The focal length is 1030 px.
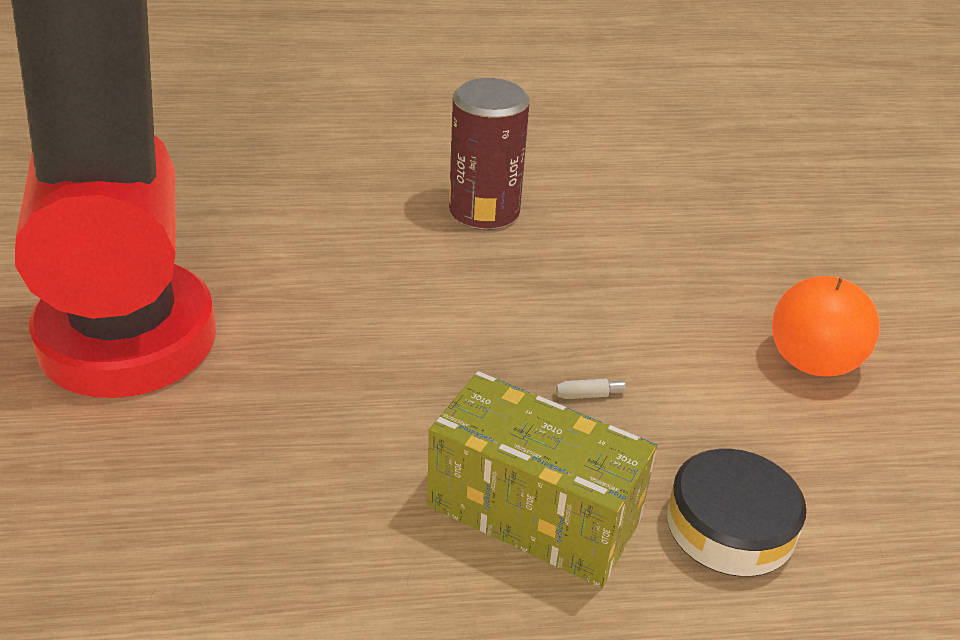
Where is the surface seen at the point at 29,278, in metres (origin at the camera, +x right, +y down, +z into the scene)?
(-0.297, -0.027, 0.683)

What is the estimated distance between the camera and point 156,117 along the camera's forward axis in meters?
1.070

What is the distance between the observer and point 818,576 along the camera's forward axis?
0.660 metres

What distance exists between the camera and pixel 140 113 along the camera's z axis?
26.11 inches

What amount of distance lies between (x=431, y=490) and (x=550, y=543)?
86mm

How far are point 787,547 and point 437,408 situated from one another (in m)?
0.263

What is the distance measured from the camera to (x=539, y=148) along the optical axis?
105.8 cm

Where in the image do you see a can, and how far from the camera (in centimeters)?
(736, 512), 65.3 centimeters

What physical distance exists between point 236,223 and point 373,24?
447mm

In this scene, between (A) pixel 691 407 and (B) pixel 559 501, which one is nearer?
(B) pixel 559 501

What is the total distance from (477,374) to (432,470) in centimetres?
7.0

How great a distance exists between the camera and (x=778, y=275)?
90.9 centimetres

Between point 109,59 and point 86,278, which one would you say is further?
point 86,278

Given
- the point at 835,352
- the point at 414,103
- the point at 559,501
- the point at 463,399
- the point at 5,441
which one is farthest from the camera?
the point at 414,103

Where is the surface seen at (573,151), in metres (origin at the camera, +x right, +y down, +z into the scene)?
(0.096, -0.172, 1.057)

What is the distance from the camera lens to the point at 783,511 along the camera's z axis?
65.5 centimetres

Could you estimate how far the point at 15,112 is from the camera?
3.492 feet

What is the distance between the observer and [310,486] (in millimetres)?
698
